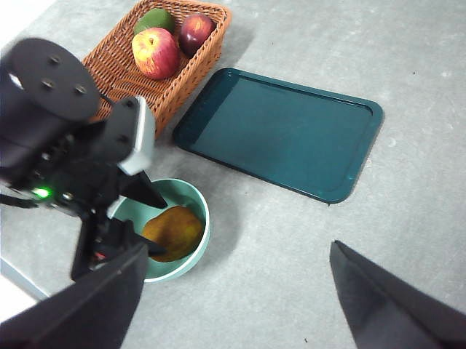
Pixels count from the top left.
is it lined up with the dark teal plate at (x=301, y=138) within 50 millimetres or not
=> No
